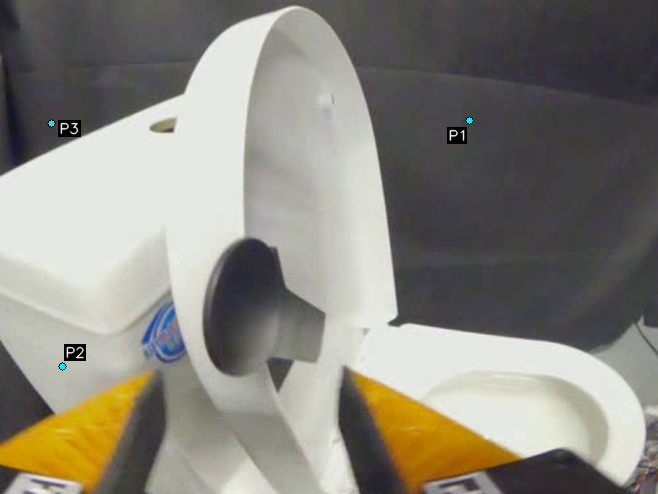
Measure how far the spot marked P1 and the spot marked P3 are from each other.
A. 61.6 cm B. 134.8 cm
A
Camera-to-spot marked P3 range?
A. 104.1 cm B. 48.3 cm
B
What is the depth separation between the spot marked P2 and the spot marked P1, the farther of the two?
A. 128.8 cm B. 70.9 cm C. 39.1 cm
C
